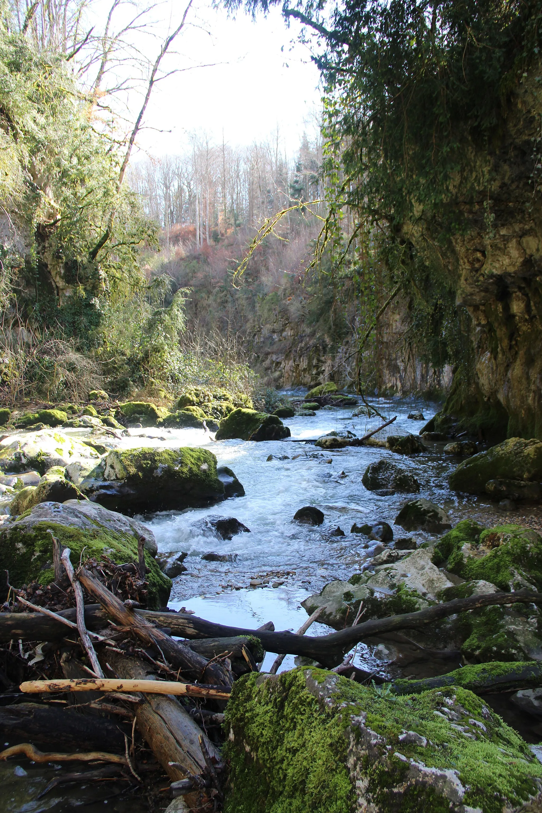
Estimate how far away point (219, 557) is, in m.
5.168
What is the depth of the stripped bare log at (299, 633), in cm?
260.2
